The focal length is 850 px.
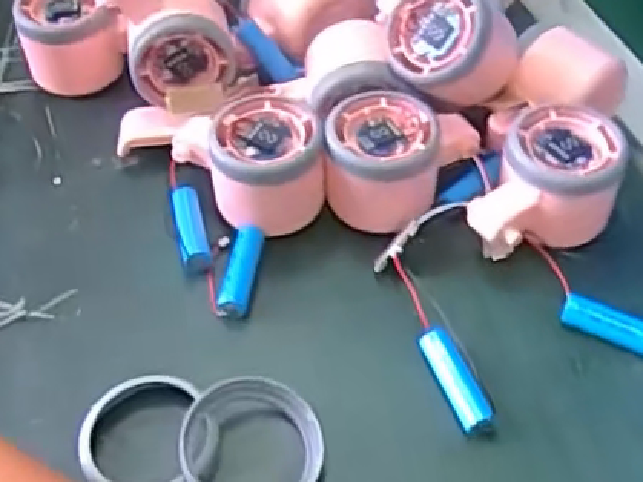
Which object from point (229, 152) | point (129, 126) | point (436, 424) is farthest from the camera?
point (129, 126)

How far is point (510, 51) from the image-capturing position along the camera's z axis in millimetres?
448

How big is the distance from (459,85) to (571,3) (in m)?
0.186

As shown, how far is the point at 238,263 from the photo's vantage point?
0.425 meters

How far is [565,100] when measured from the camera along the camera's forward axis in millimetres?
445

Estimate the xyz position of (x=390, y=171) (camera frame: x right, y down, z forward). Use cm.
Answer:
(3.4, -3.4, 41.4)

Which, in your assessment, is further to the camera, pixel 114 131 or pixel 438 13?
pixel 114 131

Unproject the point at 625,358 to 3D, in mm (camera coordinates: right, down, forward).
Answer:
(140, 54, 396)

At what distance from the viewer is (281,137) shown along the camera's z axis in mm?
426

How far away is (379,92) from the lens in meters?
0.436

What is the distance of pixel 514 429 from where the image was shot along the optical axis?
378mm

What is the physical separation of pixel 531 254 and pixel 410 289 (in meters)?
0.071

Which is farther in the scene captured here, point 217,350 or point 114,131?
point 114,131

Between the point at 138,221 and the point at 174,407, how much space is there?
0.108 m

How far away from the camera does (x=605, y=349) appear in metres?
0.400

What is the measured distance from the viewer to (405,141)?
0.422m

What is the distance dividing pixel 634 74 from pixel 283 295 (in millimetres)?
261

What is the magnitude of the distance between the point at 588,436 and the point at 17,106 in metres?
0.374

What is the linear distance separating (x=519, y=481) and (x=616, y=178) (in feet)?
0.482

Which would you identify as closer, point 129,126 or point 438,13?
point 438,13

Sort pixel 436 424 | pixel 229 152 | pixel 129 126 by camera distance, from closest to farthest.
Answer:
pixel 436 424 < pixel 229 152 < pixel 129 126

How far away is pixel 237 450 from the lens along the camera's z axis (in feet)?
1.270

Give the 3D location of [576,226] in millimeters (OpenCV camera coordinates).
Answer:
(127, -7, 424)
